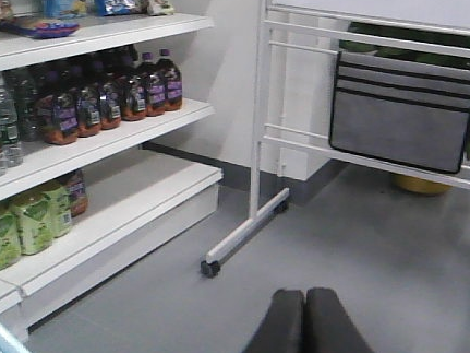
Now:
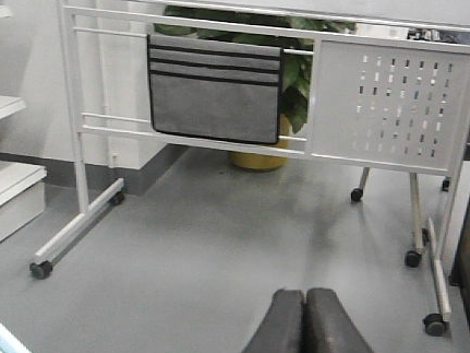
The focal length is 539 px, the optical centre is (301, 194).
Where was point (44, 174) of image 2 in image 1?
[220, 176]
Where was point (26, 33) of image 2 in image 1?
[222, 43]
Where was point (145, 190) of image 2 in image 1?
[307, 202]
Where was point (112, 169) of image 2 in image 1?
[280, 178]
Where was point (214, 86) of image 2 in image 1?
[398, 108]
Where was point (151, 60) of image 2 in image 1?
[338, 77]
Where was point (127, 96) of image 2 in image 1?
[304, 109]
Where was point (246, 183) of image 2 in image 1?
[409, 206]
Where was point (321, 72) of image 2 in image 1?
out of view
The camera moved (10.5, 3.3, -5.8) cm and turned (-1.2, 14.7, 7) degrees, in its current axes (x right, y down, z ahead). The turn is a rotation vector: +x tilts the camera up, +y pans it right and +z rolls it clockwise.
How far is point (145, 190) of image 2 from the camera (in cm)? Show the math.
Same point in image 1: (307, 202)
Lens distortion: small
Without the rotation = (307, 202) rotated by (1.2, -14.7, -7) degrees = (167, 199)
Parallax in x = 167 - 145 = 22 px
Pixels from centre = 167 - 301 = -134 px
Depth = (focal length · move right - pixels from centre · move ahead) / parallax = (539 · 10.5 - (-134) · (-5.8)) / 22 = (5659.5 - 777.2) / 22 = 4882.3 / 22 = 221.9 cm
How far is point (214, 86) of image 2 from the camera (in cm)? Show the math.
Same point in image 1: (398, 108)
Lens distortion: small
Without the rotation = (398, 108) rotated by (1.2, -14.7, -7) degrees = (247, 95)
Parallax in x = 247 - 214 = 33 px
Pixels from centre = 247 - 301 = -54 px
Depth = (focal length · move right - pixels from centre · move ahead) / parallax = (539 · 10.5 - (-54) · (-5.8)) / 33 = (5659.5 - 313.2) / 33 = 5346.3 / 33 = 162.0 cm
